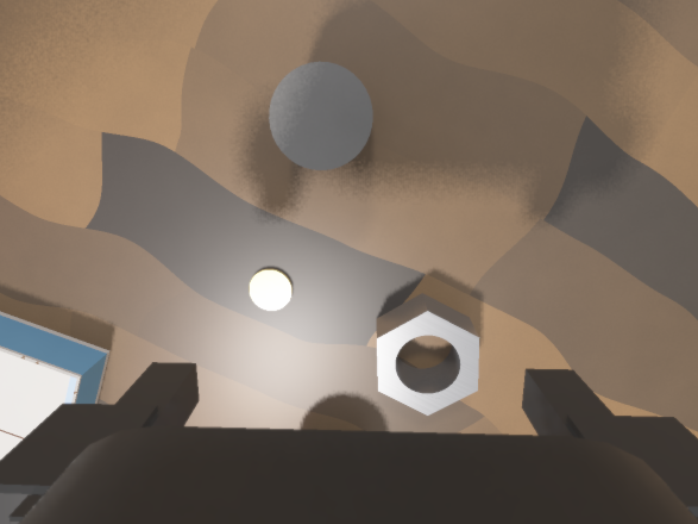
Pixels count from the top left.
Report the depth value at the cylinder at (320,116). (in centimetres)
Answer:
14.4
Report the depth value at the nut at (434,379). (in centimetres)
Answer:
20.2
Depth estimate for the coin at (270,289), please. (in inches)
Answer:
8.0
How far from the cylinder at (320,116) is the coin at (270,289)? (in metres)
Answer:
0.085
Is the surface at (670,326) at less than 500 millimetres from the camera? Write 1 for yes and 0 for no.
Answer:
1
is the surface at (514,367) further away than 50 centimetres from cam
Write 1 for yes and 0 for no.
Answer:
0
